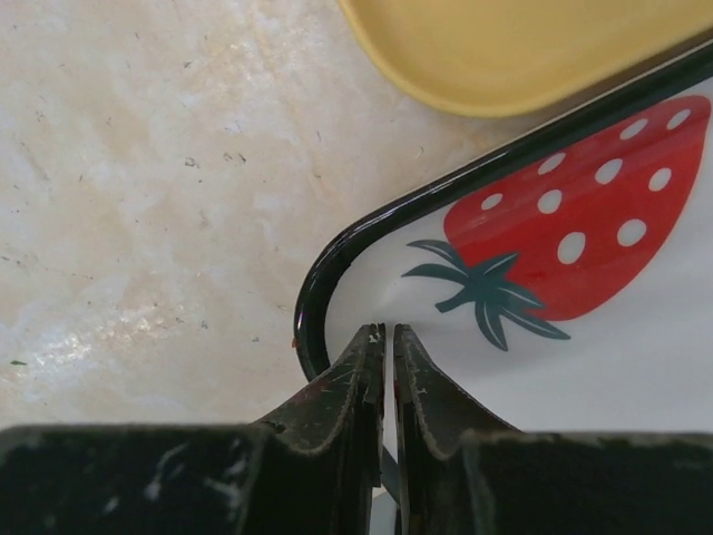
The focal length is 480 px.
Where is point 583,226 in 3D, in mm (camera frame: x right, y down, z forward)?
(62, -11, 127)

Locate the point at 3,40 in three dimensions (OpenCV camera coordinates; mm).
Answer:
(-95, -61, 138)

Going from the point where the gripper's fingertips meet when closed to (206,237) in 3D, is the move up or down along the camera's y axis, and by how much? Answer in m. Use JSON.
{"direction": "up", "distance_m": 0.031}

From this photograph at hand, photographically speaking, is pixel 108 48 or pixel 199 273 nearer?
pixel 108 48

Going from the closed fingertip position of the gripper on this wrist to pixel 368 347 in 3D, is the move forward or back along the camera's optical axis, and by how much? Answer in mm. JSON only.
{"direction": "back", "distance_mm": 23}

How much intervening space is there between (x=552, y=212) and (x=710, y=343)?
0.068m

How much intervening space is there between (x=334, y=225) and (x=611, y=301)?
0.085 metres

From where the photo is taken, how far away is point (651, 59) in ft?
0.360

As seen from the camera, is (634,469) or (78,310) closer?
(634,469)

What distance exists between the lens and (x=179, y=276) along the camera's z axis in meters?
0.160

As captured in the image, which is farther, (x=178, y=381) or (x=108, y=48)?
(x=178, y=381)

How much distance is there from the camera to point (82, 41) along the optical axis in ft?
0.442

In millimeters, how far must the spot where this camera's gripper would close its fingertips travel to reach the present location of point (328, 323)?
19

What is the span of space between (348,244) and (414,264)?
20mm

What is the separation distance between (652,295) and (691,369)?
0.103ft

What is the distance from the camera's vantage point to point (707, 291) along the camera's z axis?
0.131 meters

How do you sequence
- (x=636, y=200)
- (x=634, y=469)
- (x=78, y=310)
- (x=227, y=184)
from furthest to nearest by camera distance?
(x=78, y=310), (x=227, y=184), (x=636, y=200), (x=634, y=469)

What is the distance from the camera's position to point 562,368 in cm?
14.8

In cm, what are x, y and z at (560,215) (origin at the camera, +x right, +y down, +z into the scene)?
(5.6, -1.4, 12.7)

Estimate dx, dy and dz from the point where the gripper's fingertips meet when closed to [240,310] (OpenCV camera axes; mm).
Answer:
(-47, -7, 13)

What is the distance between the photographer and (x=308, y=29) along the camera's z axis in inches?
4.86

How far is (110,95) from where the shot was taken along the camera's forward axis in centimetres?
13.9

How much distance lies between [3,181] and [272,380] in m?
0.104

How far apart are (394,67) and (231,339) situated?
10.2 cm

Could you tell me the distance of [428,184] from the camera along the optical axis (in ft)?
0.433

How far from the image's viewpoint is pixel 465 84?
0.394ft

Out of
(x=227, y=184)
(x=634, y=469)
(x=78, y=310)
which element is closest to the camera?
(x=634, y=469)
